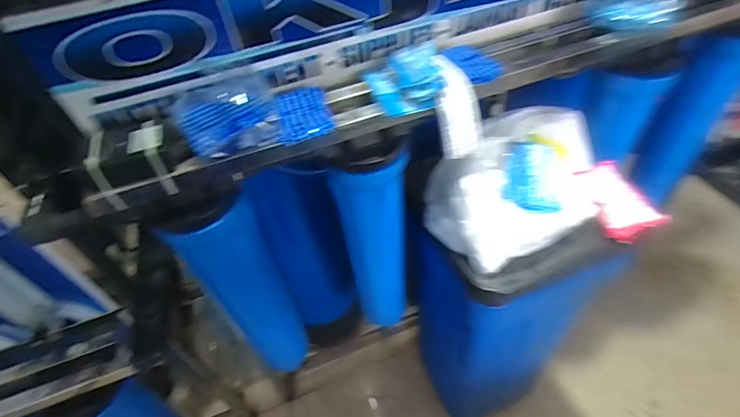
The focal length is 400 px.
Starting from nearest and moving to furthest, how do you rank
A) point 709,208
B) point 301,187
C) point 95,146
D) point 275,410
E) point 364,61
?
point 95,146 → point 364,61 → point 301,187 → point 275,410 → point 709,208

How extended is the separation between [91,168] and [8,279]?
0.951 feet

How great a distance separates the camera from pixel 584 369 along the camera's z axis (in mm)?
1272

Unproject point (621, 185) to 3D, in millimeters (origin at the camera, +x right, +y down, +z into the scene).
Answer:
(411, -38, 656)

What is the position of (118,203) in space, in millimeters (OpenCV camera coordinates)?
(-286, -5, 458)

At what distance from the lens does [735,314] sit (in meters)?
1.29

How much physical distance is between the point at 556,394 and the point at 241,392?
93.3 centimetres

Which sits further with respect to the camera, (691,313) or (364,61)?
(691,313)

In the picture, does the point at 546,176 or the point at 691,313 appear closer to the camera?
the point at 546,176

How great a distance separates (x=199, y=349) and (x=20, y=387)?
512 millimetres

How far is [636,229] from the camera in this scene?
0.61 m

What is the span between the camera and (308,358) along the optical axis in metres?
1.24

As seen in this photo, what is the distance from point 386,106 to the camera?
512mm

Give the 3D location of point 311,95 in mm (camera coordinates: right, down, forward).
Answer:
(-77, -150, 534)

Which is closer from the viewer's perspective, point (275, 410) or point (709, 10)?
point (709, 10)

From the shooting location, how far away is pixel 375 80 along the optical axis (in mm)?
552

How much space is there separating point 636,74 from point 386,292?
1.913 ft

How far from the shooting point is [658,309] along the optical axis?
1337 millimetres

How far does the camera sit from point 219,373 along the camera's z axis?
1.17 m

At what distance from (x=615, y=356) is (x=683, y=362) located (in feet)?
0.63

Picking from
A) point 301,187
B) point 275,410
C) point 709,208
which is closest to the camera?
point 301,187

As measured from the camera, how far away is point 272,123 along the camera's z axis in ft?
1.60

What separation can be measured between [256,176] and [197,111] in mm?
238
